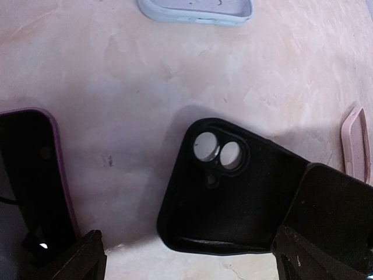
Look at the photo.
What distance is the purple-edged phone seen at [34, 175] from the camera at?
1) 1.2 centimeters 2) 4.2 centimeters 3) 7.8 centimeters 4) 2.2 centimeters
3
Determine the displacement, expressed in the gripper frame, that brings the fingertips to the black phone case seen at [227, 198].
1) right by 2.4 centimeters; up by 0.2 centimeters; forward by 3.1 centimeters 2) left by 2.4 centimeters; up by 0.2 centimeters; forward by 3.1 centimeters
1
Vertical misalignment, gripper frame, to the purple-edged phone seen at [34, 175]: how much and which way?
1) up by 3.8 centimeters 2) down by 3.8 centimeters
1
Side of the purple-edged phone seen at [34, 175] with respect to the end effector: left or right?
1) left 2) right
1
